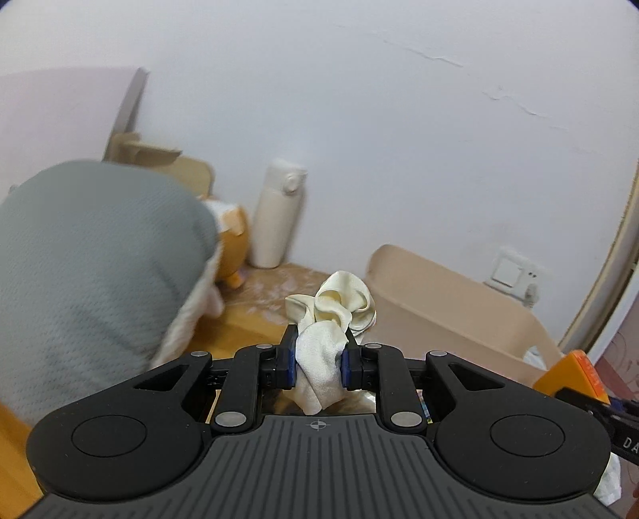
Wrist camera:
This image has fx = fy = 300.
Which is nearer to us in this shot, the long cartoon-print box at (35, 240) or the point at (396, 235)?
long cartoon-print box not found

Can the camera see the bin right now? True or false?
true

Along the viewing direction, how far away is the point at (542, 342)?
approx. 33.8 cm

